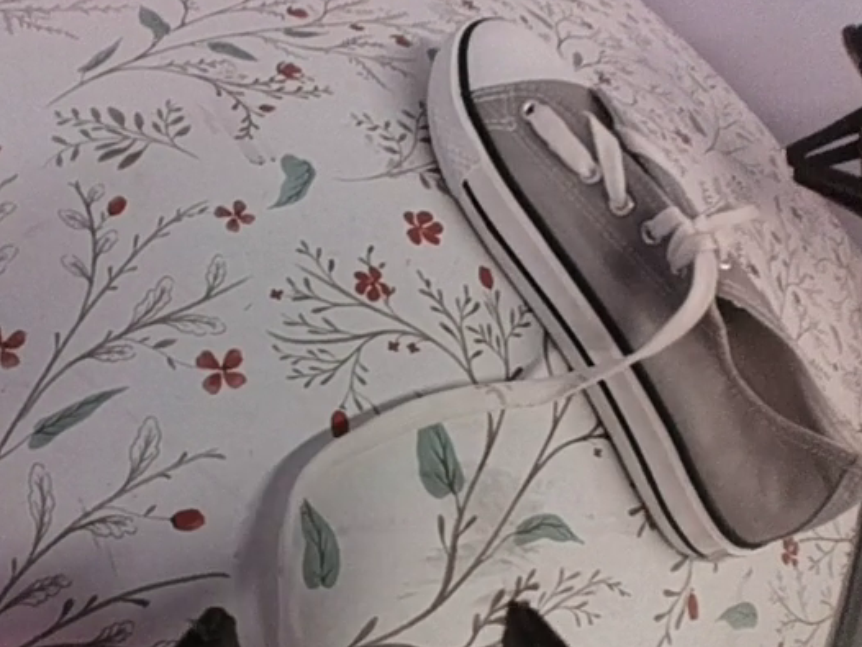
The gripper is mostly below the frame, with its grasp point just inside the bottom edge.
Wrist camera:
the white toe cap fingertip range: 22 centimetres.
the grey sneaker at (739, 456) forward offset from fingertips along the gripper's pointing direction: 6 centimetres.
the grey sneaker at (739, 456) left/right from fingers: Right: 12 centimetres.
